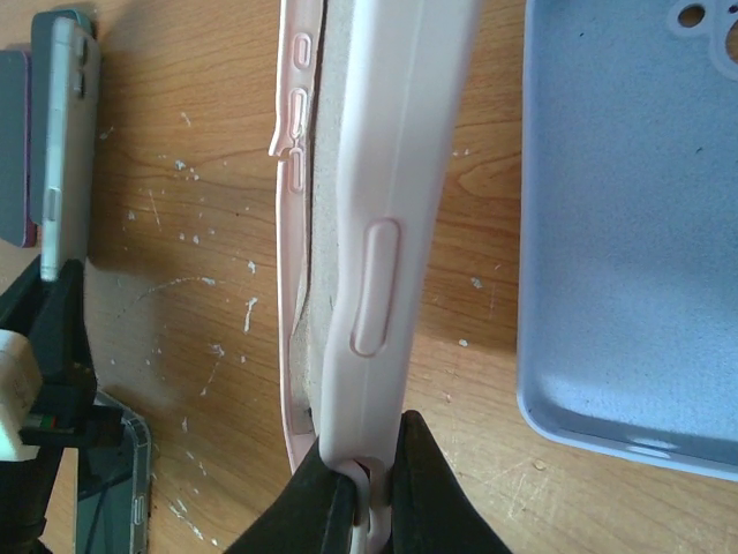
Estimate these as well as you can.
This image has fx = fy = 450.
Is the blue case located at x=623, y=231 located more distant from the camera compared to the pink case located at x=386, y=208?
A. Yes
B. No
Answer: A
